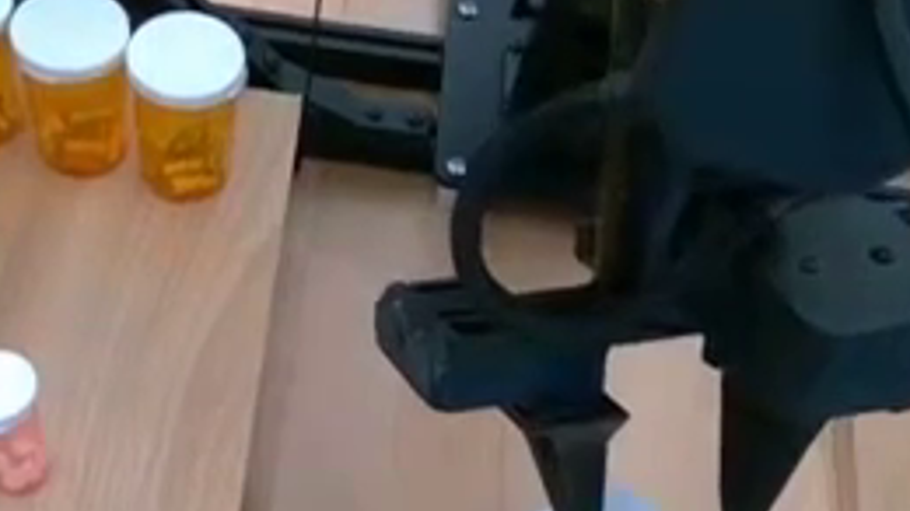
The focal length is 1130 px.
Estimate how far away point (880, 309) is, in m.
0.26
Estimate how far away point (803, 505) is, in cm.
48.1
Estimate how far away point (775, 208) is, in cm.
27.3
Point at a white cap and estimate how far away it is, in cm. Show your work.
Pixel: (68, 26)
Opposite edges: (12, 35), (127, 35)
Size in the image = 127 − 12 = 115 px
Physical size ≈ 4.4 cm
Depth = focal length × physical size / size in the image = 1130 × 4.4 / 115 = 43.2 cm
